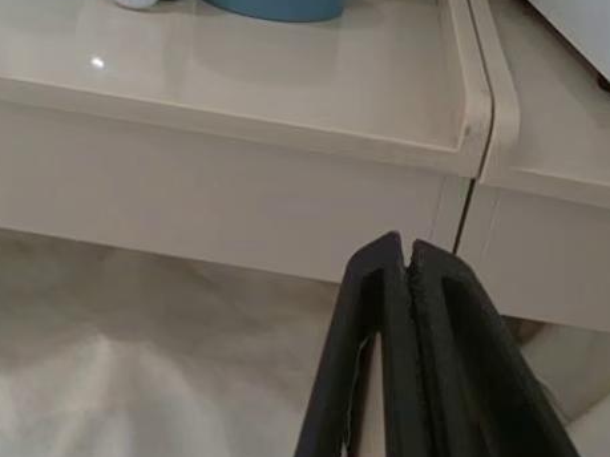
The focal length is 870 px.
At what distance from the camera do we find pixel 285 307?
80.9cm

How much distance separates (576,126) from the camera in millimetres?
558

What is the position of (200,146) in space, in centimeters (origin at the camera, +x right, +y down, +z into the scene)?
(-5.9, -4.7, 51.0)

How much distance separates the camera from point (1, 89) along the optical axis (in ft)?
1.650

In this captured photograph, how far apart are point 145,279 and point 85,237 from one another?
0.836 ft

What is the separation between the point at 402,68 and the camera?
23.79 inches

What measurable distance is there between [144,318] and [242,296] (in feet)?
0.313

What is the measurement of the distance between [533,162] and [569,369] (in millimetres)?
312

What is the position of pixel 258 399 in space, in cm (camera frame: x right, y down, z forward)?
(-4.0, 15.1, 76.1)

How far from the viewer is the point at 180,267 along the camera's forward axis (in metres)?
0.822

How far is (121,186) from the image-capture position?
20.87 inches

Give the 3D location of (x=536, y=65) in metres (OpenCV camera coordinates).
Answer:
(0.172, -0.120, 0.651)

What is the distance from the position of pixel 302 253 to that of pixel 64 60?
0.599 ft

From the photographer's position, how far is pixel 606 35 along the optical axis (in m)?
0.617

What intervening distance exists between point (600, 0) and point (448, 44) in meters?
0.114

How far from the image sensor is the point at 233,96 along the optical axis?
52.0 cm

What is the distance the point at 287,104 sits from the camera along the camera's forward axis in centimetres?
52.3
